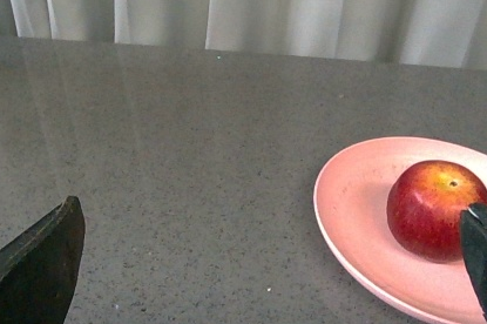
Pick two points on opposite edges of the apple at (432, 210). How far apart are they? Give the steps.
Actual size ~ 8.0 cm
Edges: (410, 250), (459, 164)
Size in the image = sqrt((459 - 410)**2 + (250 - 164)**2) = 99 px
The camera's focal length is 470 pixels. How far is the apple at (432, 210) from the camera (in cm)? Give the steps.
Depth = focal length * actual size / size in the image = 470 * 8.0 / 99 = 38.0 cm
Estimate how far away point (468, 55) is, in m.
0.715
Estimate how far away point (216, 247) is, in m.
0.403
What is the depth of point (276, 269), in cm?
38.3
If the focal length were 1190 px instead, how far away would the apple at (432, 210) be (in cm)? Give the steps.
Depth = focal length * actual size / size in the image = 1190 * 8.0 / 99 = 96.2 cm
